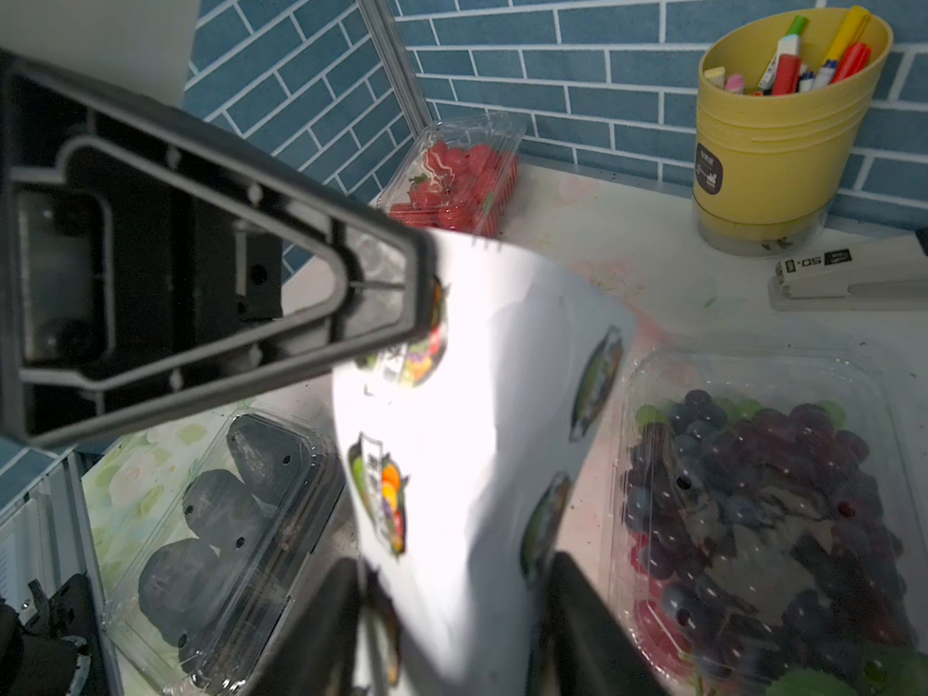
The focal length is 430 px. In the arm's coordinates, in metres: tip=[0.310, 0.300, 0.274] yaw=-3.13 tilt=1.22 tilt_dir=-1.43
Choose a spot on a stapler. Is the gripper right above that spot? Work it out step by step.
Stapler: at (900, 273)
Spot straight below the gripper: (445, 572)
Gap right in the picture ~ 0.285 m
Gap up in the picture ~ 0.220 m
Picture right, in the arm's axes = (cos(yaw), sin(yaw)) = (cos(-3.13), sin(-3.13)) = (-1.000, -0.012)
Picture up, in the arm's axes = (-sin(yaw), cos(yaw)) = (0.012, -1.000)
Move = gap right * picture right + gap up * picture up = 0.285 * (-1.000, -0.012) + 0.220 * (0.012, -1.000) = (-0.282, -0.223) m
Goal = tip + move = (0.310, 0.300) + (-0.282, -0.223) = (0.028, 0.077) m
Length of the move = sqrt((-0.282)**2 + (-0.223)**2) = 0.360 m
Lined up (within 0.02 m)? 0.360 >= 0.02, so no
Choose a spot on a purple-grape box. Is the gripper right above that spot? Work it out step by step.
Purple-grape box: at (768, 493)
Spot straight below the gripper: (445, 572)
Gap right in the picture ~ 0.124 m
Gap up in the picture ~ 0.071 m
Picture right, in the arm's axes = (cos(yaw), sin(yaw)) = (cos(-3.13), sin(-3.13)) = (-1.000, -0.012)
Picture up, in the arm's axes = (-sin(yaw), cos(yaw)) = (0.012, -1.000)
Move = gap right * picture right + gap up * picture up = 0.124 * (-1.000, -0.012) + 0.071 * (0.012, -1.000) = (-0.123, -0.072) m
Goal = tip + move = (0.310, 0.300) + (-0.123, -0.072) = (0.187, 0.228) m
Length of the move = sqrt((-0.123)**2 + (-0.072)**2) = 0.143 m
Lined up (within 0.02 m)? 0.143 >= 0.02, so no
